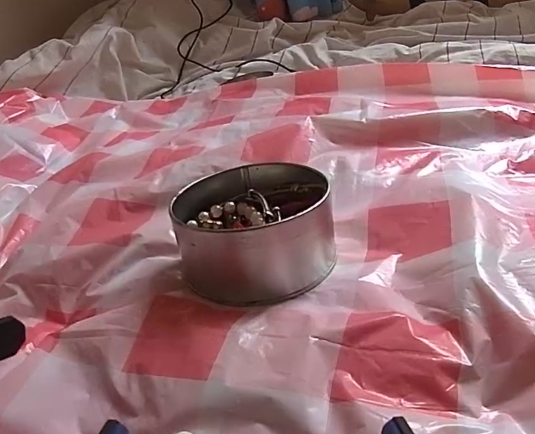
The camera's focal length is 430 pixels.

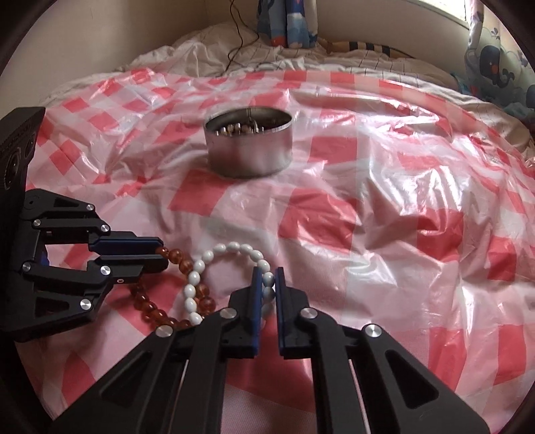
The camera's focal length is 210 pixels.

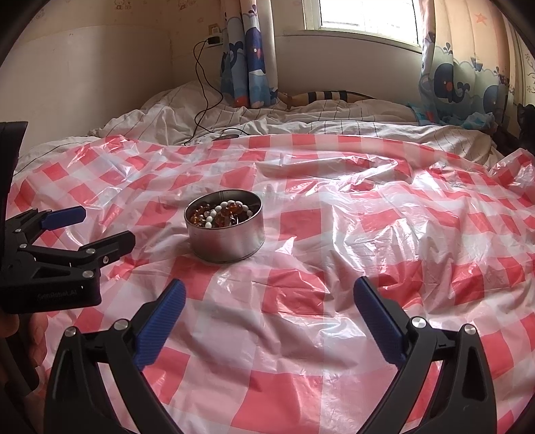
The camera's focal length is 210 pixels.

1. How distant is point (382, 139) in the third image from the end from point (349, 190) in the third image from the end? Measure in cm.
I'd say 9 cm.
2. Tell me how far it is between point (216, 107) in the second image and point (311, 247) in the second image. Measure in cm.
About 27 cm.
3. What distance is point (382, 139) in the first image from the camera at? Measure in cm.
37 cm from the camera.
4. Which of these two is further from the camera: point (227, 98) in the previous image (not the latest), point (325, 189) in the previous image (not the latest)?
Point (227, 98) in the previous image (not the latest) is farther.
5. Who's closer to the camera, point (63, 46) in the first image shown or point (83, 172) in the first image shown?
Closer: point (83, 172) in the first image shown
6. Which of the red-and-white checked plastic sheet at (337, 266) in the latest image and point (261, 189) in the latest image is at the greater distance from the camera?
Point (261, 189) in the latest image lies farther out.
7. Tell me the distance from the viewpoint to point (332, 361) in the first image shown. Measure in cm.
18 cm.
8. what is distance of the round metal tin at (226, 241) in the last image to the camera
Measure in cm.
That's 22 cm.
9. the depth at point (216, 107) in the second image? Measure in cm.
That's 29 cm.
